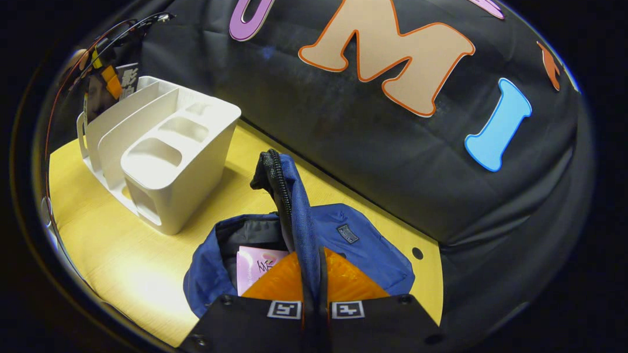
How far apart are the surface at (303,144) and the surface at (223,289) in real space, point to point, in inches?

About 18.4 in.

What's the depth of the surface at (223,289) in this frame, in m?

I'd say 0.186 m.

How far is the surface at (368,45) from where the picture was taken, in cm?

It's 28.9 cm away.

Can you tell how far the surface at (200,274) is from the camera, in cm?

About 16.9 cm.

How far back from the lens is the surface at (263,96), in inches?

The surface at (263,96) sits about 18.9 in away.

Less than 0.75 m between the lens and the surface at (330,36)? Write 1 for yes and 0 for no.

1

